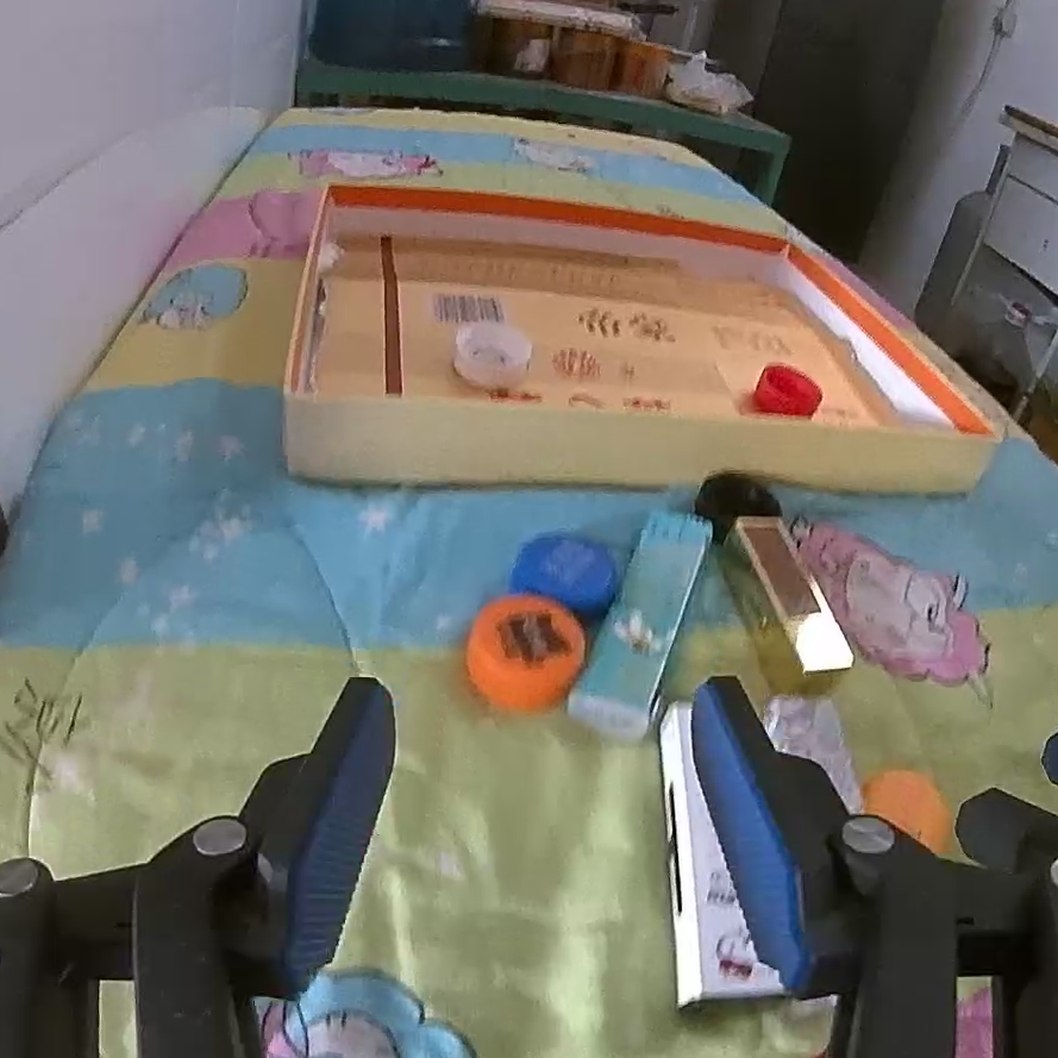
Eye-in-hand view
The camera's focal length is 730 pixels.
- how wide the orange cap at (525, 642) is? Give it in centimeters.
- 3.0 cm.
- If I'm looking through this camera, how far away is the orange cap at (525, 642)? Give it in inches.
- 7.2 in.
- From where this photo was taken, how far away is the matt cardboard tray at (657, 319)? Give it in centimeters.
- 35.5 cm.
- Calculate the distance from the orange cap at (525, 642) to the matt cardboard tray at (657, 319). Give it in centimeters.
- 22.2 cm.
